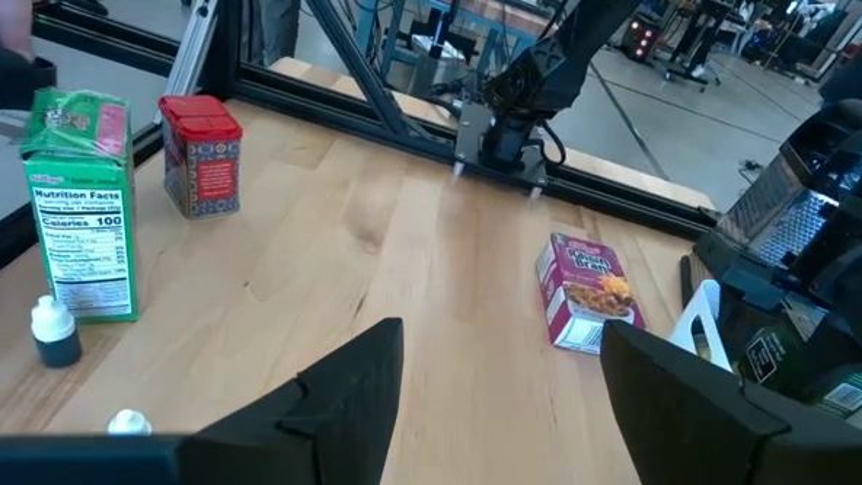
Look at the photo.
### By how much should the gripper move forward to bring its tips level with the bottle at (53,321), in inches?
roughly 5.2in

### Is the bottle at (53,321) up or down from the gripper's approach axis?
down

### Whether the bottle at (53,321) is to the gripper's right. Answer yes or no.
no

